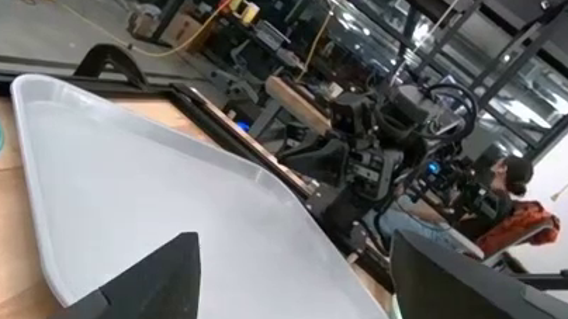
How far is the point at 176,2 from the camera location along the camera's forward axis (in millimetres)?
4487

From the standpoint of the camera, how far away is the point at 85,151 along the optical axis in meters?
0.463

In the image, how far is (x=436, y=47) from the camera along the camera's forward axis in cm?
445.5

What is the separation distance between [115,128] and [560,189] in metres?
4.696

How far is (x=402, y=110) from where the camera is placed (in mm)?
622

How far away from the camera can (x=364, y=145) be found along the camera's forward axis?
1.973 feet

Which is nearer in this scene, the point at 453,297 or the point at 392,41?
the point at 453,297

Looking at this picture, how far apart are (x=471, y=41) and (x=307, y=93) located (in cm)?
289.9

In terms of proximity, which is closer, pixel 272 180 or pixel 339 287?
pixel 339 287

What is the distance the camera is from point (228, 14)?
433.7 centimetres

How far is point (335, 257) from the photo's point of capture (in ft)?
2.161

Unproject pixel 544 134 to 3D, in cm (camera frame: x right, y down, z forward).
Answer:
(243.3, -23.4, 442.5)

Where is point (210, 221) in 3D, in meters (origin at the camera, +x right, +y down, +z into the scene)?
(-0.087, 0.072, 0.524)

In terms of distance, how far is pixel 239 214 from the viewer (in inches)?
23.68

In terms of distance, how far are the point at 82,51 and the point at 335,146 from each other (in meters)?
3.139

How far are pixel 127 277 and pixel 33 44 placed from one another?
3180 mm

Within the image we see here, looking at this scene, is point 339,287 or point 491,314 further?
point 339,287

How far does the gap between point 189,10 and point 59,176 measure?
173.41 inches

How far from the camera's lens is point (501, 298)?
71mm

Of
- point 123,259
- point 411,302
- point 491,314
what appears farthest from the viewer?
point 123,259

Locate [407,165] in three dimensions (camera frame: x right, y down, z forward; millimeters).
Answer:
(168, 8, 640)

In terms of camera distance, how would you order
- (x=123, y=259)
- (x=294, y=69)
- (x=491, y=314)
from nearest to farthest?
(x=491, y=314)
(x=123, y=259)
(x=294, y=69)

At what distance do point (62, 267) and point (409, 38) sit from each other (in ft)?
14.840
